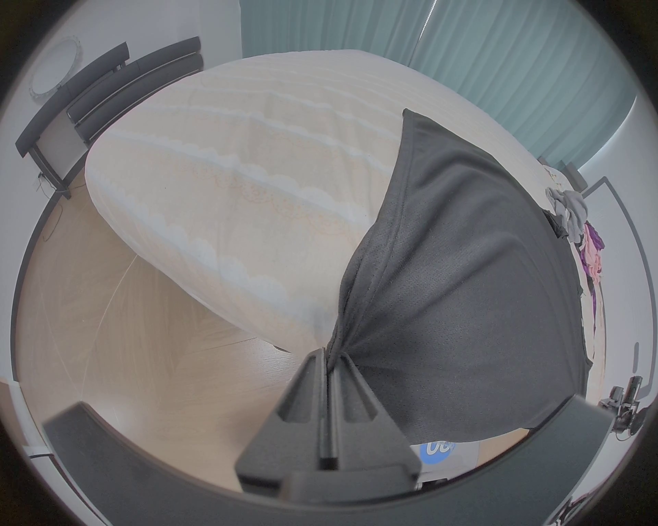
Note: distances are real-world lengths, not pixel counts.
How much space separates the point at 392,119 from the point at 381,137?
0.243 feet

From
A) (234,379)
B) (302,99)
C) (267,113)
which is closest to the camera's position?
(267,113)

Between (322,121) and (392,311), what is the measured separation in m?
0.21

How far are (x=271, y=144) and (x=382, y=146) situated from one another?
0.12 m

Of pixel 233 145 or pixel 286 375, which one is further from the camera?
pixel 286 375

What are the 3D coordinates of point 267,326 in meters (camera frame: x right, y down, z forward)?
(-0.040, 0.042, 0.112)

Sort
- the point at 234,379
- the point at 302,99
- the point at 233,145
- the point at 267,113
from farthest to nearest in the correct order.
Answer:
the point at 234,379
the point at 302,99
the point at 267,113
the point at 233,145

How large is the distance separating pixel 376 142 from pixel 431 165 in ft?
0.21

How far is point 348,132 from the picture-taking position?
0.17 m

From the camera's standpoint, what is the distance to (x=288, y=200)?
0.12 m

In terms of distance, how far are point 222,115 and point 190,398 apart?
66.0cm

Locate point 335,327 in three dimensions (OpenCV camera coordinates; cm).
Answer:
(0.4, 3.9, 10.4)

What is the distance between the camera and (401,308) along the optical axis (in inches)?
4.28

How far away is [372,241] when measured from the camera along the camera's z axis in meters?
0.12

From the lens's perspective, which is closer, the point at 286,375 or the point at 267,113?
the point at 267,113

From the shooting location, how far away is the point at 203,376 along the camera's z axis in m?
0.39

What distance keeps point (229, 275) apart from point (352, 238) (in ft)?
0.28

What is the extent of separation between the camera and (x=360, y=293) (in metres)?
0.10

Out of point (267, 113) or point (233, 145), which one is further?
point (267, 113)

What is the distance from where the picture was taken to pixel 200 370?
390 millimetres

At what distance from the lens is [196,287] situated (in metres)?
0.12

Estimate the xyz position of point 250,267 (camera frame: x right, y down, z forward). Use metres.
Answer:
(-0.048, 0.003, 0.105)

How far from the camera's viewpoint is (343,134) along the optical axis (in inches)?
6.52
